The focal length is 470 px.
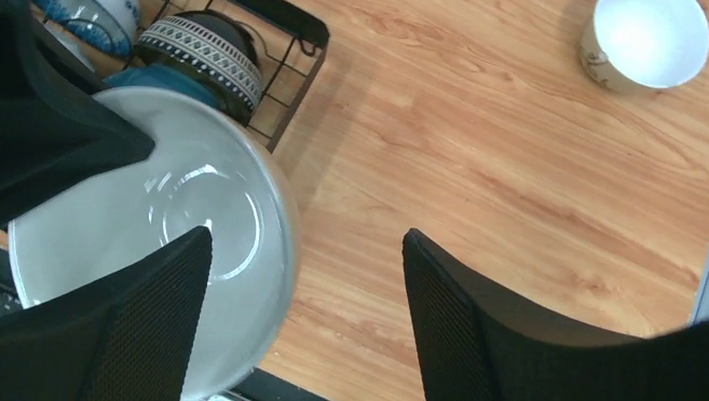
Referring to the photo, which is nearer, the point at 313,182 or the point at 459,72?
the point at 313,182

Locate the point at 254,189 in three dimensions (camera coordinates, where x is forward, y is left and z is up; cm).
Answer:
(20.3, 4.5, 0.5)

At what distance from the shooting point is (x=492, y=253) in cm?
47.3

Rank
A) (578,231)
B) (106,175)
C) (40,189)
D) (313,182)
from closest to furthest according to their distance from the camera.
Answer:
(40,189), (106,175), (313,182), (578,231)

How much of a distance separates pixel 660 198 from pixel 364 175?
315 millimetres

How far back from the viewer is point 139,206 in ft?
0.671

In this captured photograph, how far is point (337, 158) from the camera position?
461 millimetres

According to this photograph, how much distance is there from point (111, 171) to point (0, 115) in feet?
0.232

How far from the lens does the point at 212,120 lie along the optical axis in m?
0.159

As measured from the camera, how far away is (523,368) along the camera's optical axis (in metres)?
0.061

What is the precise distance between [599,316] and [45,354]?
51.7cm

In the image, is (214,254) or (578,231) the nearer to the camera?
(214,254)

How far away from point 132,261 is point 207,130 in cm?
7.8

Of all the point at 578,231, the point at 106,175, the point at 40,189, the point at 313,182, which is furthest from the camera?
the point at 578,231

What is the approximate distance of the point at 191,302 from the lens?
0.127 meters

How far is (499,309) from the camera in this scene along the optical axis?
3.35 inches

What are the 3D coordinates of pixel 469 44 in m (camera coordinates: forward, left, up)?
(0.495, -0.122, 0.166)

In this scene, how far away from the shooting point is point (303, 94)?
414mm

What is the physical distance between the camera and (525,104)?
1.627ft

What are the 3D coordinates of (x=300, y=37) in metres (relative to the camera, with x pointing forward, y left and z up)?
(0.446, 0.053, 0.161)

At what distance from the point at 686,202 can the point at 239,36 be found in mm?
484

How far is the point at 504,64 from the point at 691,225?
257 millimetres

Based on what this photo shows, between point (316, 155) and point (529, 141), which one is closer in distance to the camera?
point (316, 155)
